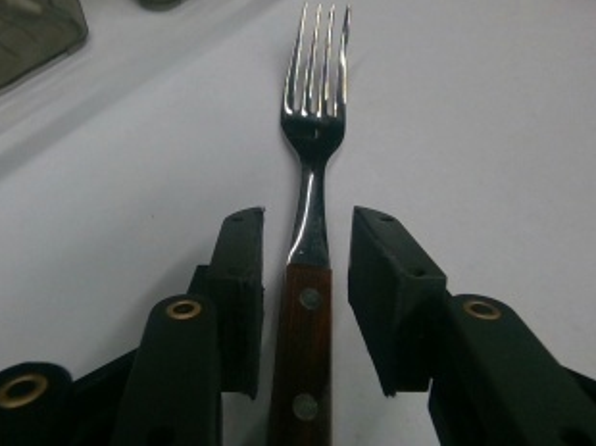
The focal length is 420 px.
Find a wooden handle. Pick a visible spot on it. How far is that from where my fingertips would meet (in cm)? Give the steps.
Where the fingertips would meet: at (304, 243), depth ≈ 11.4 cm
Wooden handle: at (300, 385), depth ≈ 9.9 cm
Forward = object depth - fingertip depth = 9.9 - 11.4 = -1.5 cm
Right of the fingertips ≈ -0.2 cm
Down from the fingertips ≈ 3.3 cm
Total distance = √(forward² + right² + down²) = √((-1.5)² + (-0.2)² + 3.3²) = 3.6 cm
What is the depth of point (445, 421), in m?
0.066
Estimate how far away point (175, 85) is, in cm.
15.9
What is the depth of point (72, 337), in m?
0.109
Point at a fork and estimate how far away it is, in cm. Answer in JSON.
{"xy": [312, 112], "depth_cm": 15.8}
